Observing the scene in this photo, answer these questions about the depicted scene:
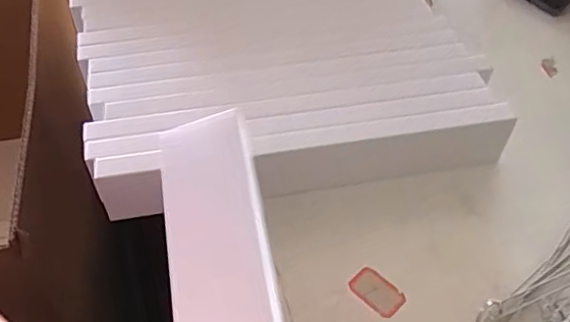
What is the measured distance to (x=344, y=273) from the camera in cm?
39.7

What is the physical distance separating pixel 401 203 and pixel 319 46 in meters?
0.261

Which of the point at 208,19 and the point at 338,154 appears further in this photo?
the point at 208,19

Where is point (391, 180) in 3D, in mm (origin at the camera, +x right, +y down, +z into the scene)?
(84, 16, 447)

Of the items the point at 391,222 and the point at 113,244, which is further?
the point at 113,244

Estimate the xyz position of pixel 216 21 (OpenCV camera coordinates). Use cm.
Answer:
(-7.7, -15.6, 63.8)

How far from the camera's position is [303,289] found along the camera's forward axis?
1.276 feet

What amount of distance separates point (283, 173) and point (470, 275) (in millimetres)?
150

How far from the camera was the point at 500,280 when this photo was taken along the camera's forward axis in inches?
15.37

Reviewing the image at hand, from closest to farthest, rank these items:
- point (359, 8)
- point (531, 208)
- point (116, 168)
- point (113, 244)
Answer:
point (116, 168)
point (531, 208)
point (113, 244)
point (359, 8)

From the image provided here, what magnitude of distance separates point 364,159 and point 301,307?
12.2 cm

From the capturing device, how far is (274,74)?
24.64 inches

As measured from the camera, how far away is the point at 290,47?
0.640 metres

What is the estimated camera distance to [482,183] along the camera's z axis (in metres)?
0.450

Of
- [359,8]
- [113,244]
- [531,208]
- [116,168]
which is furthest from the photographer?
[359,8]

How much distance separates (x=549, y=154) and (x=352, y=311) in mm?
217

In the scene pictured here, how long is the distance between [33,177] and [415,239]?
36.2cm

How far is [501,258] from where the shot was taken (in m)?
0.402

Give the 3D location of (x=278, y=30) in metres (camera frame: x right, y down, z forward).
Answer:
(-0.007, -0.147, 0.637)

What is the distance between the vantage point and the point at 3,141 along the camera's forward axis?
115.4 cm

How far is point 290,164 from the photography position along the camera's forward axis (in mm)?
415

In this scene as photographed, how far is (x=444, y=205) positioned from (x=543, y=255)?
0.249 feet
